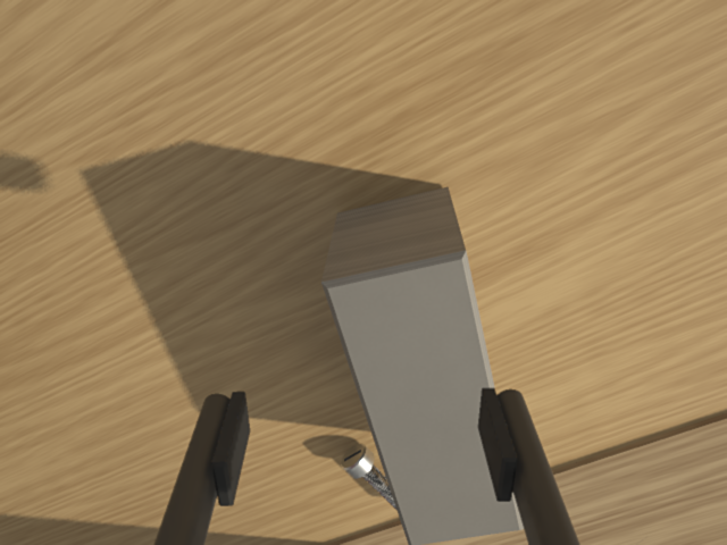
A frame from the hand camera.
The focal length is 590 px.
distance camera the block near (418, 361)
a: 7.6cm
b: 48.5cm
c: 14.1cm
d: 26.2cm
c

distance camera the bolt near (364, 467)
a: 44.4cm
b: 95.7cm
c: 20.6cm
c

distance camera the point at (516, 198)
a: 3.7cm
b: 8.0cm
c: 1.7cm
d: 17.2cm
d

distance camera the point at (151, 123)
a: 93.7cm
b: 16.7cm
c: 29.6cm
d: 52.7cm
b

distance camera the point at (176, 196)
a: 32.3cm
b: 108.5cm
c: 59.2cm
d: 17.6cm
d

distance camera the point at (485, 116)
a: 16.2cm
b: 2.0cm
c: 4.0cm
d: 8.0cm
a

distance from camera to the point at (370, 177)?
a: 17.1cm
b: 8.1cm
a

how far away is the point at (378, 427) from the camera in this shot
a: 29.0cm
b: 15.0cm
b

